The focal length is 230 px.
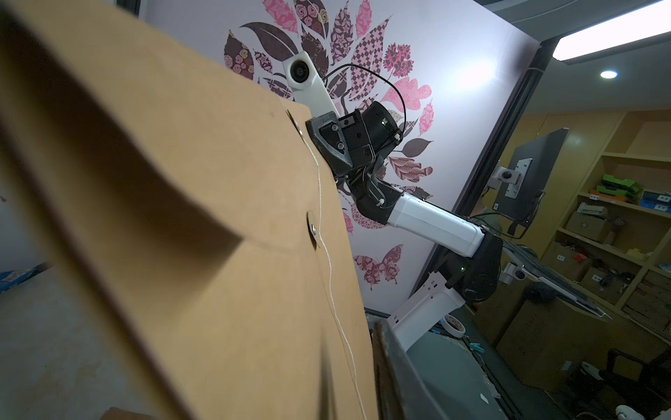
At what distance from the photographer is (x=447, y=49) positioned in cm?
64.1

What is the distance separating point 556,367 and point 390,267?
96.36 inches

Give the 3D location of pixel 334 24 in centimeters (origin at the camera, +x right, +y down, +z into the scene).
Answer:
(-0.8, -42.8, 60.5)

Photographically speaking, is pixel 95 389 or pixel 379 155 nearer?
pixel 379 155

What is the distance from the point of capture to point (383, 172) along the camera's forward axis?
724 millimetres

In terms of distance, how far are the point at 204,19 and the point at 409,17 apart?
1.704 ft

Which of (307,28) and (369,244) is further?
(369,244)

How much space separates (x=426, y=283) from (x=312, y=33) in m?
0.626

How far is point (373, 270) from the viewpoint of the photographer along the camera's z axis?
0.811 m

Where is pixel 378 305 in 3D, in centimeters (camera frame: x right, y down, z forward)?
(14.6, 35.1, 85.1)

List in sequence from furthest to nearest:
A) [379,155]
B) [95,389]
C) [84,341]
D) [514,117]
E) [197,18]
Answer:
[514,117]
[197,18]
[84,341]
[95,389]
[379,155]

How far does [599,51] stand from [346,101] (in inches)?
22.15

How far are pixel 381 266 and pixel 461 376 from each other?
38.3 cm

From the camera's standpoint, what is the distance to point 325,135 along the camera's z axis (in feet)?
0.831

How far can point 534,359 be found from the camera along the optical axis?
2095mm

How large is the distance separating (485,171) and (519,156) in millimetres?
133

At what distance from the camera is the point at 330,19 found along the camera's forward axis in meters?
0.601

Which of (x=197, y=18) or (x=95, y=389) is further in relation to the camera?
(x=197, y=18)

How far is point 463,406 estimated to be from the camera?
2.045 ft

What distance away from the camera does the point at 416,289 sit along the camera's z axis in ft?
2.758

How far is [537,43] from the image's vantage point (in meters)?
0.648

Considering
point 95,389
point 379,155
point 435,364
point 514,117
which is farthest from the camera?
point 435,364

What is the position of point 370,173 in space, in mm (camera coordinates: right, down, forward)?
(49, -40, 350)
